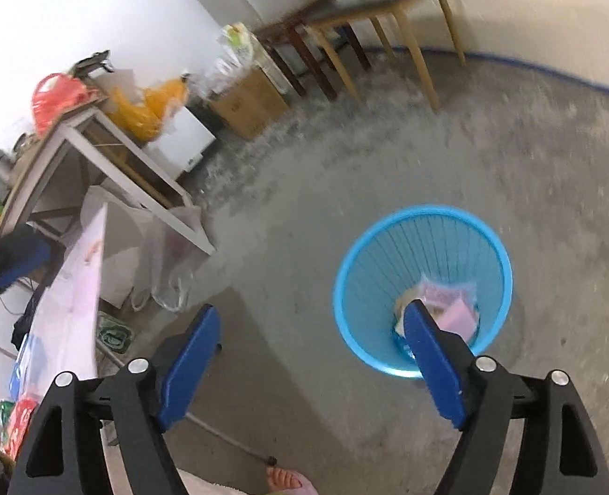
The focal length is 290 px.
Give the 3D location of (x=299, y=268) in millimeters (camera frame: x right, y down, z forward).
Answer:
(-12, 56, 765)

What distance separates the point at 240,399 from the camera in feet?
2.112

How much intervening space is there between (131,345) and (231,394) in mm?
671

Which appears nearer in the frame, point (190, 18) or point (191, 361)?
point (191, 361)

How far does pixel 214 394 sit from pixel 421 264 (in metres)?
0.623

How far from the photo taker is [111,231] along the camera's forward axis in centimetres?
117.6

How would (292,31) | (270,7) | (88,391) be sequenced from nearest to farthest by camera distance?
(88,391) → (292,31) → (270,7)

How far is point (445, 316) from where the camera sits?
42.0cm

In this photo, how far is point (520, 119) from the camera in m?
0.593

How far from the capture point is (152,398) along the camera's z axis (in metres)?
0.069

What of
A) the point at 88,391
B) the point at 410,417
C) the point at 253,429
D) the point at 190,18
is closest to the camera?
the point at 88,391

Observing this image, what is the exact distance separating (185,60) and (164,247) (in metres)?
1.395

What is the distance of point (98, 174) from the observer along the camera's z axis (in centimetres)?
138.2

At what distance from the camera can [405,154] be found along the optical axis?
2.513 ft

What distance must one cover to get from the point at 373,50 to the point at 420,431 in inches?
63.41

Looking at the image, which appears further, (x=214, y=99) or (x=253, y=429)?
(x=214, y=99)

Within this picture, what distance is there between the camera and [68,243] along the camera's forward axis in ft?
3.542

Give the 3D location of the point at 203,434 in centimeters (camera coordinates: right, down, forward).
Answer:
(-27.7, 51.8, 63.9)

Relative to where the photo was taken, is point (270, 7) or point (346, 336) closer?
point (346, 336)

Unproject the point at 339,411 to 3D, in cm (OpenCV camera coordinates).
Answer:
(6.9, 33.1, 51.0)

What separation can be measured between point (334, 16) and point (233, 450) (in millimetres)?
1243

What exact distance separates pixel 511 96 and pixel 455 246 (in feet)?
2.200

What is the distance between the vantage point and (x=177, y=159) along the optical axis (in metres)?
1.434
